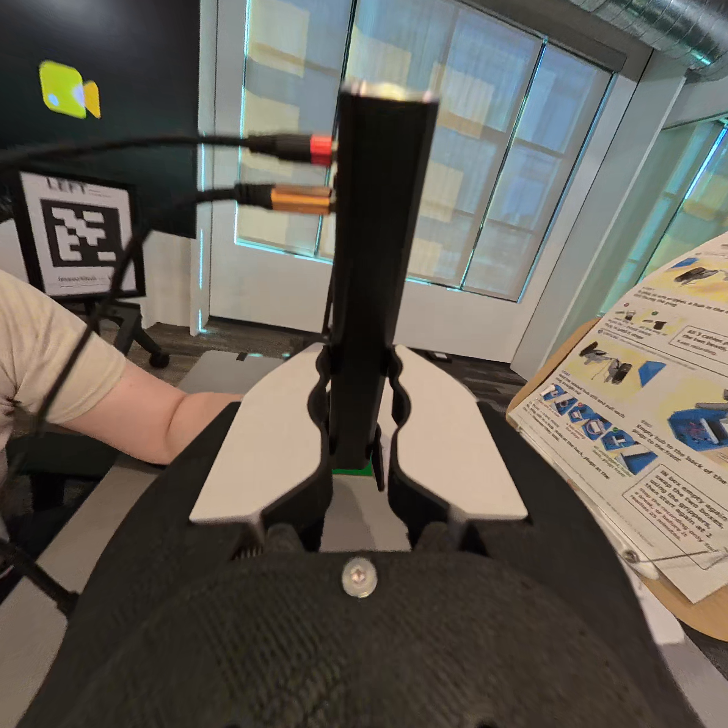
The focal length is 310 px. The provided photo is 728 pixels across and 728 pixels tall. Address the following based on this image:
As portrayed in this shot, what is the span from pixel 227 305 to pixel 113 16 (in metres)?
2.00

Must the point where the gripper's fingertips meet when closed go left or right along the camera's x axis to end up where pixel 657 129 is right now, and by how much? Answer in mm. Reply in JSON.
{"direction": "right", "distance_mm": 2346}

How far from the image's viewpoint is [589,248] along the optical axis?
2.87 metres

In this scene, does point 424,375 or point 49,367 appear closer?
point 424,375

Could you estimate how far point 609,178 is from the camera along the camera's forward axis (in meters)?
2.77

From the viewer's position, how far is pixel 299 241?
2784mm

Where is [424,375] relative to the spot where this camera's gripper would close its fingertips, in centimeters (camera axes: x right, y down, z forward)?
(2.2, 1.1, -3.8)

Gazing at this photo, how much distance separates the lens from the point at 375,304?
0.348 feet

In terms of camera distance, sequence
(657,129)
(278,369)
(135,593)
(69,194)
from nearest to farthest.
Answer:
1. (135,593)
2. (278,369)
3. (69,194)
4. (657,129)

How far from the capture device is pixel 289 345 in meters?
2.74

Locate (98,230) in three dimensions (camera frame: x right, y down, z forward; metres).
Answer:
(-0.669, -0.335, 0.768)

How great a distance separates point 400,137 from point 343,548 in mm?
435

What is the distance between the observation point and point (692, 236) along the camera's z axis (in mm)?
3405

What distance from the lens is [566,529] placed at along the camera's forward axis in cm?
6.1

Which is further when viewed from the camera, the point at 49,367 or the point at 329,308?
the point at 329,308

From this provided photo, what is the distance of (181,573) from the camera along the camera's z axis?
0.178 ft

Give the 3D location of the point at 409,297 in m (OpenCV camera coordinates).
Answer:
(0.465, -0.681, 3.109)

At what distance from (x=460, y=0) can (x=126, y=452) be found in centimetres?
351.1

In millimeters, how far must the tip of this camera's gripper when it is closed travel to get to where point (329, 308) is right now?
405

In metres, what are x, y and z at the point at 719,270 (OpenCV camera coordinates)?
(0.442, -0.116, 0.380)

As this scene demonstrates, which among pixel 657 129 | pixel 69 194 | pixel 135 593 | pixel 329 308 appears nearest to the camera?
pixel 135 593

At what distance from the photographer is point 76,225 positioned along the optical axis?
0.73 metres

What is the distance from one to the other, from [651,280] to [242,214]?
2.87 metres

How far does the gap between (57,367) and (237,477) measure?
0.41 m

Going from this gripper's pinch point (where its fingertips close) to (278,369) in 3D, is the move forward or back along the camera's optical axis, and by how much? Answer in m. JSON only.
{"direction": "back", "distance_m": 0.036}

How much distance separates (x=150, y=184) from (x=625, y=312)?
1573mm

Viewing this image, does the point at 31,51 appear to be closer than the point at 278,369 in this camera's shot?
No
